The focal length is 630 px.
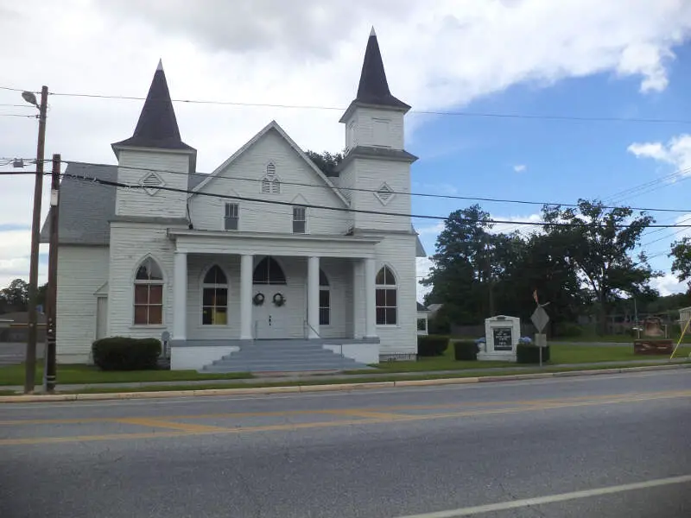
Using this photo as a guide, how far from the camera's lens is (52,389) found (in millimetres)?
16016

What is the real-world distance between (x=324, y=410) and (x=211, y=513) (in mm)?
6571

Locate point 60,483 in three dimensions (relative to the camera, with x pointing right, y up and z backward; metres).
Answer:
(-2.85, -2.25, -6.29)

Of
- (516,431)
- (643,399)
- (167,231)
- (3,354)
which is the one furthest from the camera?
(3,354)

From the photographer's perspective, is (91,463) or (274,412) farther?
(274,412)

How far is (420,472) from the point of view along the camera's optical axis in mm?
6824

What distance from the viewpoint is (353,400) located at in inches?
553

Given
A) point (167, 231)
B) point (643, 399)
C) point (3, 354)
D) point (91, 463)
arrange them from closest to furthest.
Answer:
point (91, 463), point (643, 399), point (167, 231), point (3, 354)

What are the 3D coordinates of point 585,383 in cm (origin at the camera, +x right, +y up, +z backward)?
(668, -348, -1753)

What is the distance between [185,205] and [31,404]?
40.2 ft

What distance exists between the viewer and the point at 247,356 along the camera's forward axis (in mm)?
23094

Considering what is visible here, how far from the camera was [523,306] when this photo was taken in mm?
71688

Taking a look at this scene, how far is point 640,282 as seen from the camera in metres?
69.6

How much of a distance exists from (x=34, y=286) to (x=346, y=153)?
16.1 meters

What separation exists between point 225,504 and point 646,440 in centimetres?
594

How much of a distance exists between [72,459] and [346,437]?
3504 millimetres

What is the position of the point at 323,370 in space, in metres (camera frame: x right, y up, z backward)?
(-0.77, -3.91, -22.02)

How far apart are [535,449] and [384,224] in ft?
66.1

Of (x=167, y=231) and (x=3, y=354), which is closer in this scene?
(x=167, y=231)

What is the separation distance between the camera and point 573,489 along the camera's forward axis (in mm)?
6273

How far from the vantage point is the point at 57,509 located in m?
5.49

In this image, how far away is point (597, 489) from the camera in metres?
6.28
